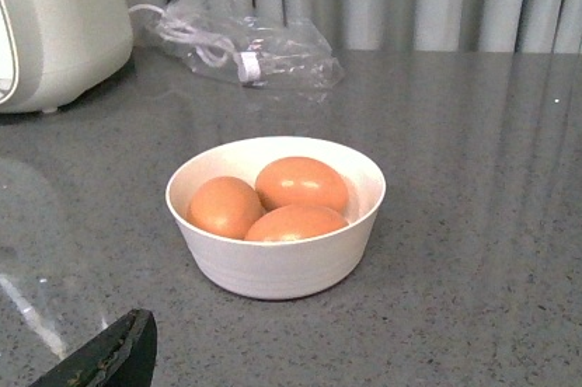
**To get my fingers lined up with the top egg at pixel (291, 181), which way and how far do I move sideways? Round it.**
left: 3 cm

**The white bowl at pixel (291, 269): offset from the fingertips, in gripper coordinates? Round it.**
left: 3 cm, then down: 9 cm, then forward: 14 cm

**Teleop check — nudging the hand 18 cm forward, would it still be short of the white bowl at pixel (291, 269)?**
nope

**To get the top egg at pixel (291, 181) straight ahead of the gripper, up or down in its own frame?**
down

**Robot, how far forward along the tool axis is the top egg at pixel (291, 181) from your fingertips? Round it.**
21 cm

